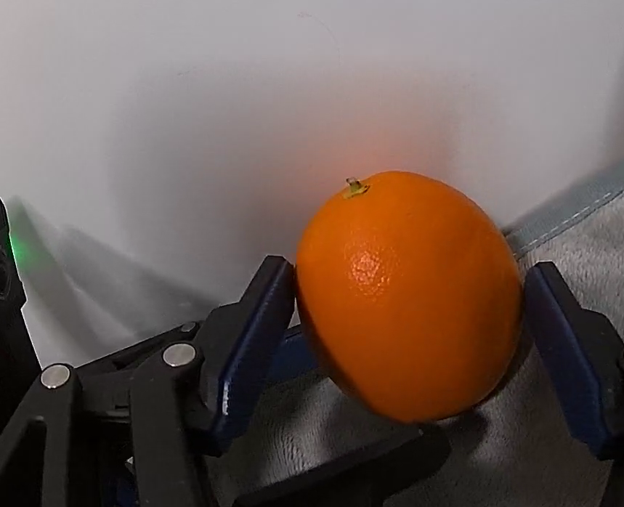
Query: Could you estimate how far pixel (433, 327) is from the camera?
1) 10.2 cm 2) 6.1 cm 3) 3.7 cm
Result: 1)
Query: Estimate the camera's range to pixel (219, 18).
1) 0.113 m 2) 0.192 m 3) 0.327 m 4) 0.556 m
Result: 1)
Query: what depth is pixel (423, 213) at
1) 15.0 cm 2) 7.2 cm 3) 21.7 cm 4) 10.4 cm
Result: 4)
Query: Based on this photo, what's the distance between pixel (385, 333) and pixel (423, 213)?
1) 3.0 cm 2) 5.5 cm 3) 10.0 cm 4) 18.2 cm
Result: 1)
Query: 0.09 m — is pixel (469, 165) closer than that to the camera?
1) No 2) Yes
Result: 1)
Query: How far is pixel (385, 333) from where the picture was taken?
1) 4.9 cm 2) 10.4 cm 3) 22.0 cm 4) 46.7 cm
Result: 2)
